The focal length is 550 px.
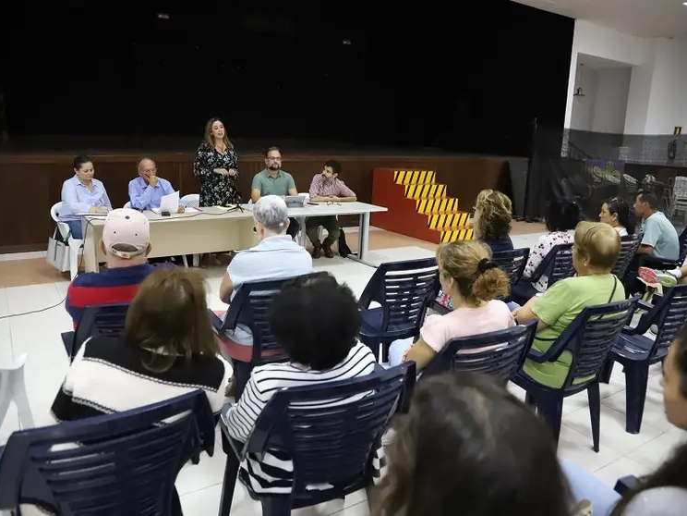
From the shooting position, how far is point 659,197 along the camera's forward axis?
24.8 feet

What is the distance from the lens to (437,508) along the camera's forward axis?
629 mm

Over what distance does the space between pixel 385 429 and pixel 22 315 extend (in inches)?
125

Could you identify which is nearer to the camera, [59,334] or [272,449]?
[272,449]

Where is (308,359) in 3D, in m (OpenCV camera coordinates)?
(-0.10, 0.28, 1.50)

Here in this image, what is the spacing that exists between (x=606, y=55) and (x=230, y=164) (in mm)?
8118

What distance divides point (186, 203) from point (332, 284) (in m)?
4.16

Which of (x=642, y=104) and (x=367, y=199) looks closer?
(x=367, y=199)

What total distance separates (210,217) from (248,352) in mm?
2307

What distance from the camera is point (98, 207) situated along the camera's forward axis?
4.44 metres

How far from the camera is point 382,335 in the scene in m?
2.77

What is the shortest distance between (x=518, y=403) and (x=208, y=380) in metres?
1.02

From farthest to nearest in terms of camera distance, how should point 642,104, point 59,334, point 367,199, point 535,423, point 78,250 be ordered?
1. point 642,104
2. point 367,199
3. point 78,250
4. point 59,334
5. point 535,423

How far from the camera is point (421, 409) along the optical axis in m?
0.68

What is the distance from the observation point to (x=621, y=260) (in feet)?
12.7

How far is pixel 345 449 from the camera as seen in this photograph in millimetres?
1526

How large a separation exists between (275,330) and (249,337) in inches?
38.3

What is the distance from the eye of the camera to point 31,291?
14.2 feet

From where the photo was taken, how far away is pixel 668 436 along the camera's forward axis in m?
2.64

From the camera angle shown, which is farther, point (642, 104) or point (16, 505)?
point (642, 104)

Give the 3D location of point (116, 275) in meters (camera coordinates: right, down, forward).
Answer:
(-0.90, 0.07, 2.18)

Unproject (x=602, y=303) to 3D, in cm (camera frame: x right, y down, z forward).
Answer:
(109, 19, 227)

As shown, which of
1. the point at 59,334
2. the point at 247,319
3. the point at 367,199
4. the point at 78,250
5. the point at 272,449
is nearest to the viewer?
the point at 272,449
